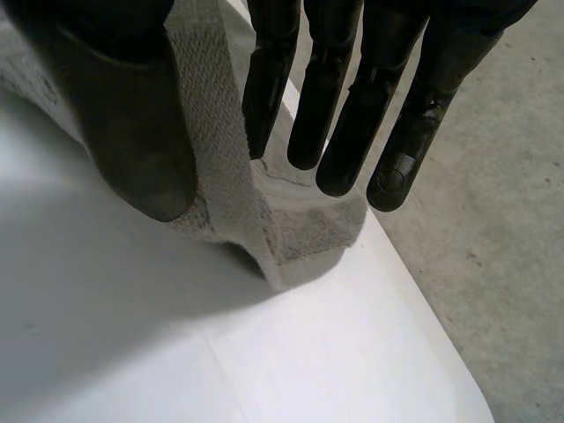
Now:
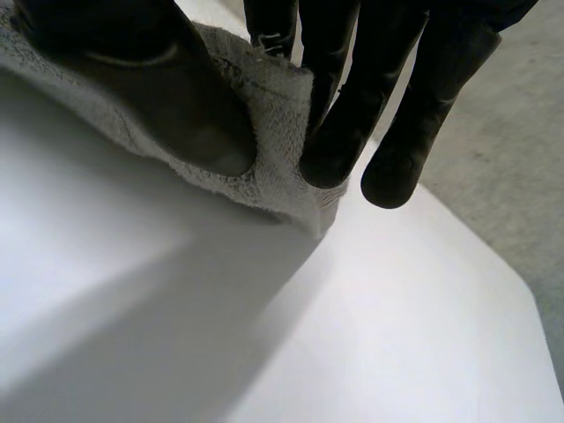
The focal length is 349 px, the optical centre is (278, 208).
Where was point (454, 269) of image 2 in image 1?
[433, 378]
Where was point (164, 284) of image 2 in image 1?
[92, 338]
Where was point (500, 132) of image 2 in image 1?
[499, 239]
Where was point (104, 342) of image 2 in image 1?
out of view
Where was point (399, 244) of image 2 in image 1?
[387, 336]
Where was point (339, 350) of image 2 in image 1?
out of view
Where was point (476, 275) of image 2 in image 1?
[451, 389]
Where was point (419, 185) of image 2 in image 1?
[405, 268]
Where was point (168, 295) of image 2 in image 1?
[92, 361]
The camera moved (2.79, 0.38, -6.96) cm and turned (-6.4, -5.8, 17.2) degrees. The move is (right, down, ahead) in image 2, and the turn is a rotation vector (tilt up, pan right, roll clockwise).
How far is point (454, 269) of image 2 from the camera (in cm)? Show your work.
Match in image 1: (433, 378)
Lens distortion: small
Without the rotation = (433, 378) rotated by (6.4, 5.8, -17.2) degrees = (509, 282)
Disparity in x = 509 - 454 = 55 px
Pixels from centre = 509 - 278 = 231 px
Depth = (focal length * move right - pixels from centre * move ahead) / disparity = (349 * 2.79 - 231 * (-6.96)) / 55 = (973.71 - (-1607.76)) / 55 = 2581.47 / 55 = 46.9 cm
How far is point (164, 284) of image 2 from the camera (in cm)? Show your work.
Match in image 1: (92, 338)
Lens distortion: small
Without the rotation = (92, 338) rotated by (6.4, 5.8, -17.2) degrees = (178, 331)
Disparity in y = 331 - 284 = 47 px
Pixels from centre = 331 - 208 = 123 px
Depth = (focal length * move down - pixels from centre * move ahead) / disparity = (349 * 0.38 - 123 * (-6.96)) / 47 = (132.62 - (-856.08)) / 47 = 988.7 / 47 = 21.0 cm
